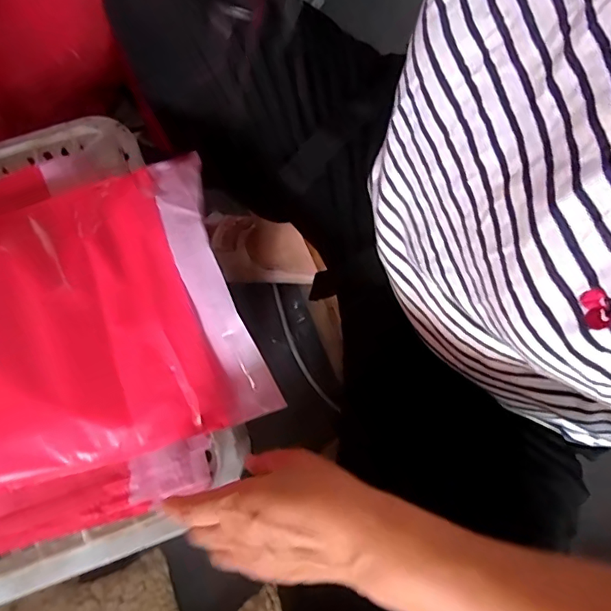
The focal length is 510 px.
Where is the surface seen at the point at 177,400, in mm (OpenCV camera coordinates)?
(-101, 73, 388)

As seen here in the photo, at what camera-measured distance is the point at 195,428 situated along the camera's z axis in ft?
1.293

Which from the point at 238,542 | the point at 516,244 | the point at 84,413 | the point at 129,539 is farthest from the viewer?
the point at 129,539

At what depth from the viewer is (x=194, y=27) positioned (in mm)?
423

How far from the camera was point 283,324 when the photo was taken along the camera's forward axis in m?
0.787

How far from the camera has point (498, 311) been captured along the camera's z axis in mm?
270

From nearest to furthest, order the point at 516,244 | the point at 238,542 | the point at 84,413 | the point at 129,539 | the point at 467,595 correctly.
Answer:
1. the point at 516,244
2. the point at 467,595
3. the point at 238,542
4. the point at 84,413
5. the point at 129,539

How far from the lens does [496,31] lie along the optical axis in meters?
0.242

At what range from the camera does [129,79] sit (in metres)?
0.709

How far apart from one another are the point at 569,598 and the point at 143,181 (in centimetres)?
40.7

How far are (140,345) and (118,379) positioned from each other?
30mm

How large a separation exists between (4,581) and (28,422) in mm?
150

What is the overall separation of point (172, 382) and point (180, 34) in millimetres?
301

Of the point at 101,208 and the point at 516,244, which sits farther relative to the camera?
the point at 101,208

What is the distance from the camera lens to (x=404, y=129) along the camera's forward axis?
0.309 m

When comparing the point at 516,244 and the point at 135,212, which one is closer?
the point at 516,244

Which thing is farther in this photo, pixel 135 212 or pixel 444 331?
pixel 135 212

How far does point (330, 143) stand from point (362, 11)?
78.1 centimetres

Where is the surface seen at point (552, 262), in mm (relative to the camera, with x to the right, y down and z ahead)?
(105, -19, 227)

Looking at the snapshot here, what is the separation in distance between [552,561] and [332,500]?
0.405ft

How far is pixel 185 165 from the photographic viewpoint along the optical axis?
425mm

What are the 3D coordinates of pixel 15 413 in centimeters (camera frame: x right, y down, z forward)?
(-21.2, 7.8, 35.6)

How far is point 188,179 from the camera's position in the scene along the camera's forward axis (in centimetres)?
41.7
